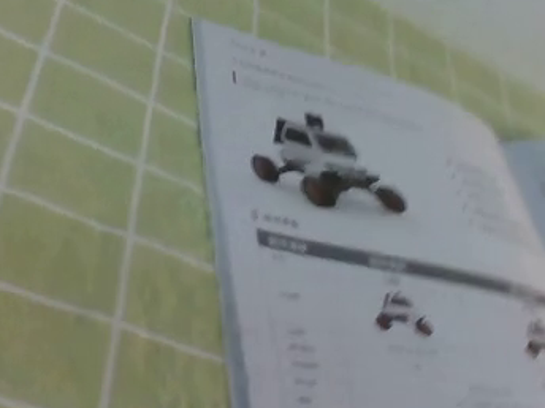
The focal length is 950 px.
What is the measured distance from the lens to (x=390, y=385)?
0.378 m

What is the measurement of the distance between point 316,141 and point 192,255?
0.382ft

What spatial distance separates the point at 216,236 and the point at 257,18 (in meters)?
0.176

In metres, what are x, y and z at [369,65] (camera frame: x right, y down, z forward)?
(0.057, -0.082, 0.557)

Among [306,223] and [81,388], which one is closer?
[81,388]

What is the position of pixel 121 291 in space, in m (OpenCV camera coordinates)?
(-0.052, 0.030, 0.342)

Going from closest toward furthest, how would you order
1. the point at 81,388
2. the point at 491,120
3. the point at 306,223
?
the point at 81,388
the point at 306,223
the point at 491,120

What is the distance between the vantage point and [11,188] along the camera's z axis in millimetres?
343

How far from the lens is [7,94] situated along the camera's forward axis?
0.372 metres

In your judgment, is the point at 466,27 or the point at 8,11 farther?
the point at 466,27

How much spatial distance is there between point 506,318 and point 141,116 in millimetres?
192

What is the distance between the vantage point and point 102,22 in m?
0.434

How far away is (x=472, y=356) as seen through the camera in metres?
0.415

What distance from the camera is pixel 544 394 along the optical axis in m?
0.423

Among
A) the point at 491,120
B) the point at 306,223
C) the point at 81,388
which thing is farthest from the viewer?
the point at 491,120

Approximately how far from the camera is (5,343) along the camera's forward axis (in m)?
0.304

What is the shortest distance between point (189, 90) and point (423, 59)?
21.6cm

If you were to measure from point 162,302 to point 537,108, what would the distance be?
39.4 centimetres

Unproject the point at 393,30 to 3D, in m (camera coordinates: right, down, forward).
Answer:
(0.077, -0.112, 0.605)

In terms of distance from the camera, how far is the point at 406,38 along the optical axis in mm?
609

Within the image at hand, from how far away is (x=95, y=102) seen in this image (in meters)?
0.397

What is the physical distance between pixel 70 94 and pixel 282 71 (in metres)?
0.133

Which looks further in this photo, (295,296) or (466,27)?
(466,27)
